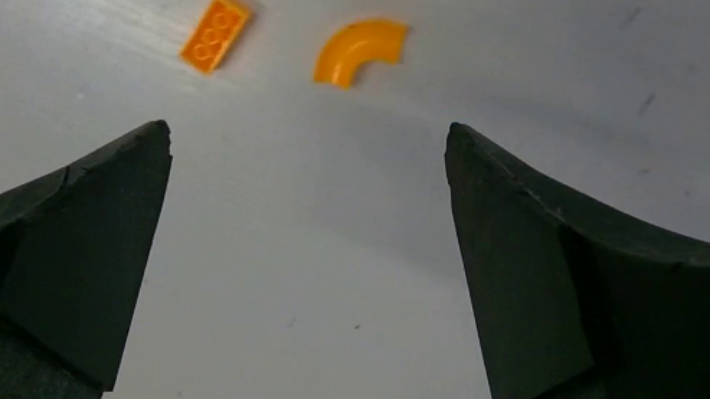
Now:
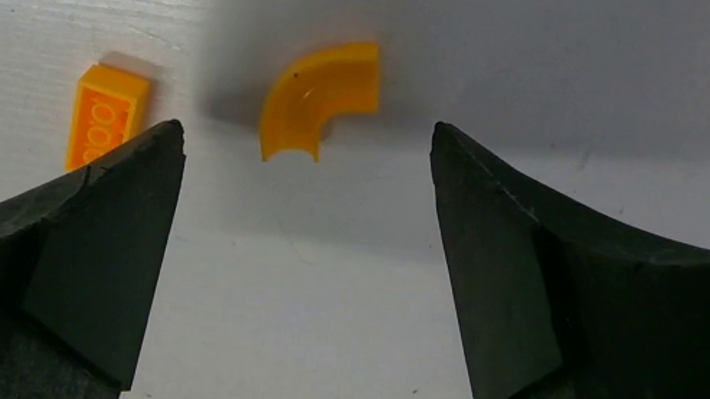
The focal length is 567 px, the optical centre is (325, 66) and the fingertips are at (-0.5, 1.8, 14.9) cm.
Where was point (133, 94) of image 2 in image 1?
[244, 13]
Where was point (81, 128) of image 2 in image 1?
[200, 28]
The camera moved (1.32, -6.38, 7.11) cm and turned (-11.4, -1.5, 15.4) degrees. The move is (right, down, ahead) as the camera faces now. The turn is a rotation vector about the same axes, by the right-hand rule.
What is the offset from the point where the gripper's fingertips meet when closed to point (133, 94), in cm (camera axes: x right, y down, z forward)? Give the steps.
Same point in image 1: (244, 13)
Lens distortion: small
Corrected for the turn = (244, 13) rotated by (11.4, 1.5, -15.4) degrees = (229, -80)
Disparity in y = -80 - 94 = -174 px
Pixels from centre = -80 - 66 = -146 px
Depth = (focal length * move down - pixels from centre * move ahead) / disparity = (567 * (-6.38) - (-146) * 7.11) / (-174) = (-3617.46 - (-1038.06)) / (-174) = -2579.4 / (-174) = 14.8 cm
Right of the camera = (x - centre x) * depth / focal length = (133 - 325) * 14.8 / 567 = -5.0 cm
Down from the camera = (y - centre y) * depth / focal length = (94 - 66) * 14.8 / 567 = 0.7 cm
From the fingertips = (right, down, depth) - fingertips = (-5.0, 0.7, 14.8) - (-0.5, 1.8, 14.9) = (-4.5, -1.1, -0.1) cm
Would the fingertips close on that exact spot? maybe
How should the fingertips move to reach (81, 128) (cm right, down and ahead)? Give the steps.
Same point in image 1: (200, 28)
Lens distortion: small
Corrected for the turn = (200, 28) rotated by (11.4, 1.5, -15.4) degrees = (191, -52)
Disparity in y = -52 - 128 = -180 px
Pixels from centre = -52 - 66 = -118 px
Depth = (focal length * move down - pixels from centre * move ahead) / disparity = (567 * (-6.38) - (-118) * 7.11) / (-180) = (-3617.46 - (-838.98)) / (-180) = -2778.48 / (-180) = 15.4 cm
Right of the camera = (x - centre x) * depth / focal length = (81 - 325) * 15.4 / 567 = -6.6 cm
Down from the camera = (y - centre y) * depth / focal length = (128 - 66) * 15.4 / 567 = 1.7 cm
From the fingertips = (right, down, depth) - fingertips = (-6.6, 1.7, 15.4) - (-0.5, 1.8, 14.9) = (-6.1, -0.1, 0.5) cm
Would the fingertips close on that exact spot? no
